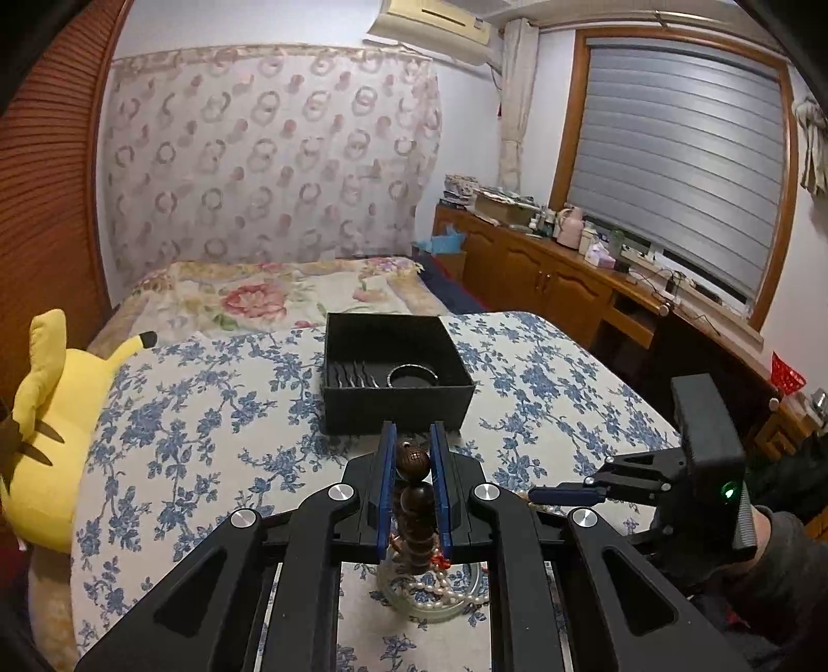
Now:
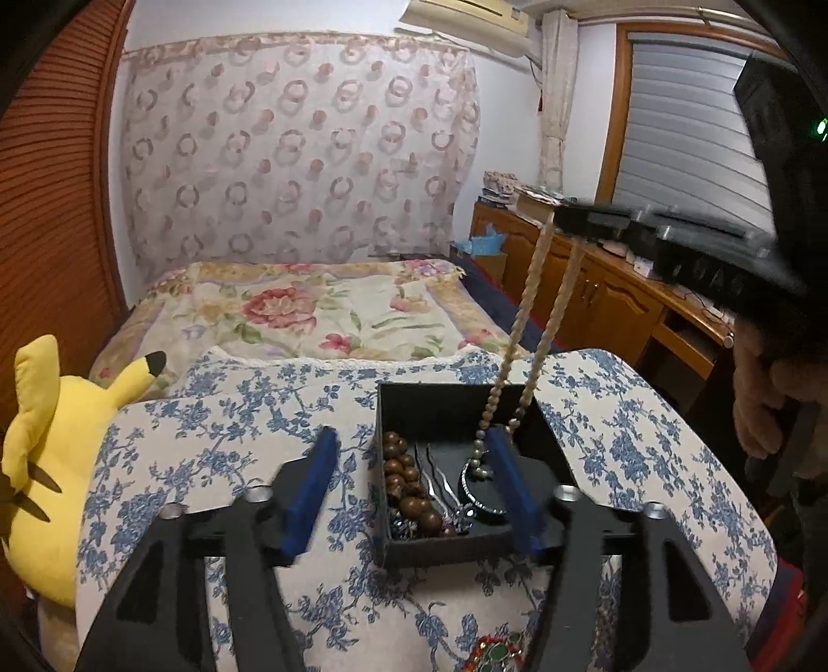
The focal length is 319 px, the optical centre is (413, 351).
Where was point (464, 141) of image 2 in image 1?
[426, 147]
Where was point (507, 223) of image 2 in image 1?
[467, 222]
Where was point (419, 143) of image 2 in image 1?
[383, 150]
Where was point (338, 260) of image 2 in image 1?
[306, 260]
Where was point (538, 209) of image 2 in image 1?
[495, 208]
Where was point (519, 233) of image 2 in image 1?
[478, 232]
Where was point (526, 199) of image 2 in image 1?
[483, 200]
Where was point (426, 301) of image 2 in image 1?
[385, 292]
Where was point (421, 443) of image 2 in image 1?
[358, 361]
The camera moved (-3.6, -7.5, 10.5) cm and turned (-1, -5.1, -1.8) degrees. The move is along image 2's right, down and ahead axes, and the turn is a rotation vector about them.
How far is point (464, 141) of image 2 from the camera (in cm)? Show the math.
In image 1: (426, 147)
Lens distortion: too large to triangulate
Depth ≈ 179.2 cm
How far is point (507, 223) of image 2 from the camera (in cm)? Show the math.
In image 1: (467, 222)
Lens distortion: too large to triangulate
Depth ≈ 184.4 cm
